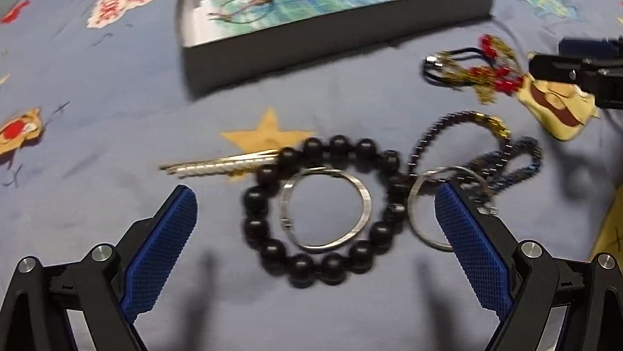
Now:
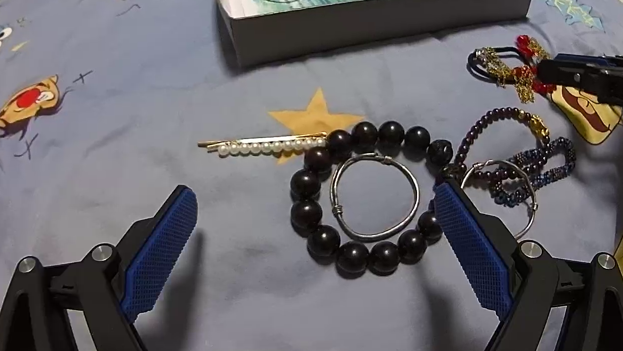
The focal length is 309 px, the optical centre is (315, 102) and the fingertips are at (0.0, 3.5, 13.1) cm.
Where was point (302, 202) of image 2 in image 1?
[252, 217]
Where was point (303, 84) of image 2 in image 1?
[257, 103]
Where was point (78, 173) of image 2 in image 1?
[57, 197]
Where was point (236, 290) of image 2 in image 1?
[193, 299]
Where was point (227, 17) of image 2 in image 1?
[182, 45]
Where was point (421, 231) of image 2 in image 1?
[371, 241]
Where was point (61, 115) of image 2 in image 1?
[43, 145]
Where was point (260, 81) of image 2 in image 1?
[215, 104]
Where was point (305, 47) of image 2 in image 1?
[262, 67]
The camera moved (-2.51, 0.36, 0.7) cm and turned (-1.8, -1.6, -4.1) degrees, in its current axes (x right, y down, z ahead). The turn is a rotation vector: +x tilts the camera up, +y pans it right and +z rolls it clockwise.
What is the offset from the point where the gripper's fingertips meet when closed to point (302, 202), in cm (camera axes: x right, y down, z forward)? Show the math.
Match in image 1: (252, 217)
Lens distortion: too large to triangulate
Depth by eye ≈ 13.5 cm
Right of the camera = (x − centre x) × depth / focal length = (302 − 315) × 13.5 / 309 = -0.6 cm
Down from the camera = (y − centre y) × depth / focal length = (202 − 102) × 13.5 / 309 = 4.4 cm
From the fingertips = (right, down, depth) − fingertips = (-0.6, 4.4, 13.5) − (0.0, 3.5, 13.1) = (-0.6, 0.9, 0.4) cm
Between the fingers? maybe
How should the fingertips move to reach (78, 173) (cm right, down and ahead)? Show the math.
Match in image 1: (57, 197)
Lens distortion: too large to triangulate
Depth by eye ≈ 12.8 cm
Right of the camera ≈ -12.9 cm
Down from the camera ≈ 3.9 cm
From the fingertips = (right, down, depth) − fingertips = (-12.9, 3.9, 12.8) − (0.0, 3.5, 13.1) = (-12.9, 0.4, -0.3) cm
Between the fingers? no
